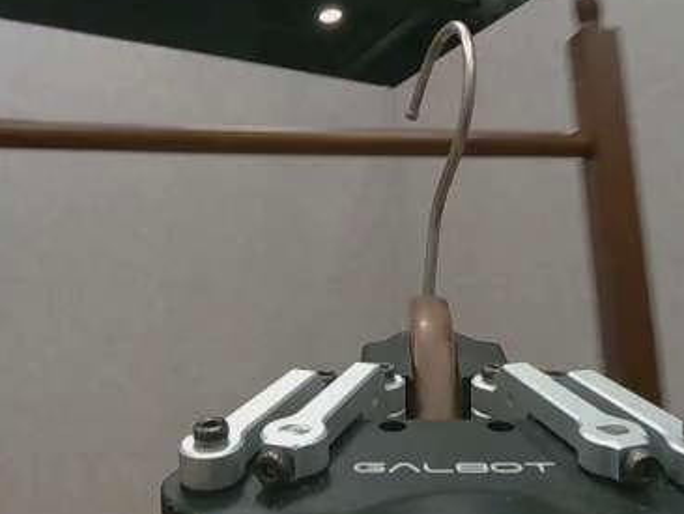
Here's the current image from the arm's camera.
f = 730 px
Depth-wise, point <243, 101> exceeds point <101, 458> by 0.26 m.
In camera coordinates, point <148, 279> has a depth of 1.72 m.
In this image, the depth of point <172, 348> is roughly 1.73 m.
From where the picture was taken, point <64, 453> is about 1.61 m away.
From where the picture was taken, point <677, 214> is about 1.19 m away.
Point <70, 389> is at a depth of 1.63 m.
Point <70, 389> and point <148, 279> sit about 0.28 m from each other.
